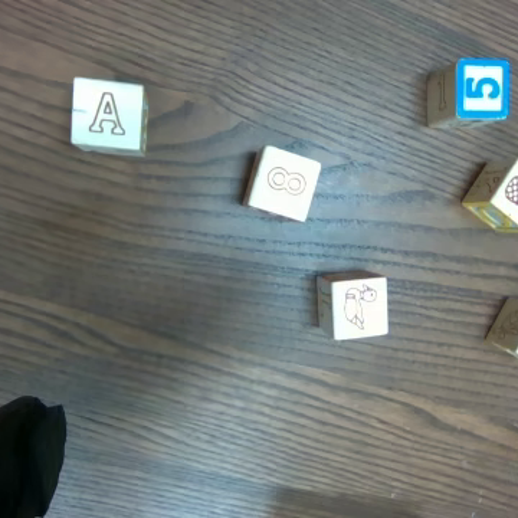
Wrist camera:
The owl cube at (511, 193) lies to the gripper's right.
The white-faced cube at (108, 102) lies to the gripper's left.
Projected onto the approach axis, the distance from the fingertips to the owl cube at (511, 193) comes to 170 mm.
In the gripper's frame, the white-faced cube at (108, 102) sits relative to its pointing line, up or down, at 44 mm up.
